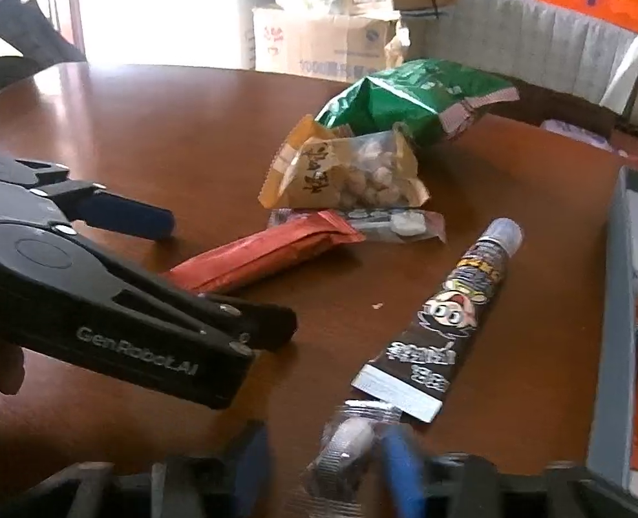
Operator: In terms of depth, which comes first from the camera: the point at (139,129) or the point at (185,336)?
Robot: point at (185,336)
Operator: In terms of depth, which comes first from the camera: the point at (262,198) or the point at (104,107)?
Robot: point at (262,198)
Operator: In terms of depth, which comes first from the camera: the point at (188,115) or the point at (180,232)?
Robot: point at (180,232)
